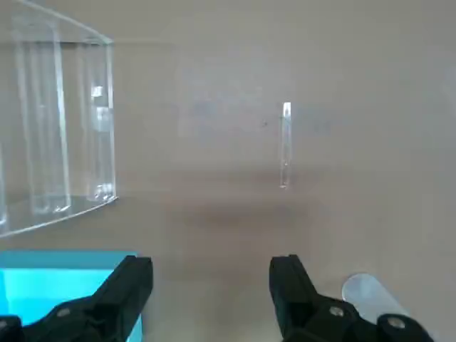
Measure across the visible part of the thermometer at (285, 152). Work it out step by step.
Actual span ≈ 17.6 cm
Endpoints: (285, 189), (287, 102)
Span in pixels = √((287 - 285)² + (189 - 102)²) = 87 px
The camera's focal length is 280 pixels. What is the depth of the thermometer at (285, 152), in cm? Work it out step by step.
Depth = focal length · actual span / span in pixels = 280 · 17.6 / 87 = 56.6 cm
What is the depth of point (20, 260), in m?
0.563
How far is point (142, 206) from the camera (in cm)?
58.4
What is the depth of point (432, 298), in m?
0.617
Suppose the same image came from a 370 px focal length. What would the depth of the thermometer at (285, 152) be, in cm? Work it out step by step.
Depth = focal length · actual span / span in pixels = 370 · 17.6 / 87 = 74.9 cm
